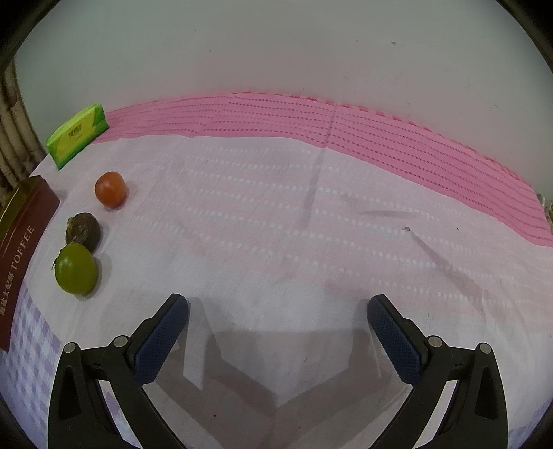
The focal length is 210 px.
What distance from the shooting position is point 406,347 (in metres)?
0.062

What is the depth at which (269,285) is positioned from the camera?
11.8 centimetres

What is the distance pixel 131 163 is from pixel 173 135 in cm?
6.3

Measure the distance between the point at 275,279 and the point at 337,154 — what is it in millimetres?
134

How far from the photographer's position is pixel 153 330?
71mm

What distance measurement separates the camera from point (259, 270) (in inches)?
4.87

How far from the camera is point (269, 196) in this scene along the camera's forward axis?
0.517 ft

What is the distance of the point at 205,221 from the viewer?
145 mm

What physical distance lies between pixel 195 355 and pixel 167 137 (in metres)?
0.242

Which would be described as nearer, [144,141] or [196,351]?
[196,351]

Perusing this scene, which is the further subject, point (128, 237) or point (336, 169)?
point (336, 169)

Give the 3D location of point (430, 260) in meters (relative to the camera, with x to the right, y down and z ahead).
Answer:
(0.110, 0.019, 0.124)

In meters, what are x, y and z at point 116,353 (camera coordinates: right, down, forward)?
(-0.058, 0.043, 0.051)

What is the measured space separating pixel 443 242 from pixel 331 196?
10.1 cm

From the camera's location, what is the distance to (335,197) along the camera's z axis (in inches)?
6.07

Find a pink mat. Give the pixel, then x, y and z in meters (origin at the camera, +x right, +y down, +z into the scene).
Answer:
(380, 138), at (0.122, -0.114, 0.213)

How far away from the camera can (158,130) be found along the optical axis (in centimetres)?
23.4

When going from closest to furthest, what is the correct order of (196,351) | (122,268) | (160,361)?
(160,361) → (196,351) → (122,268)
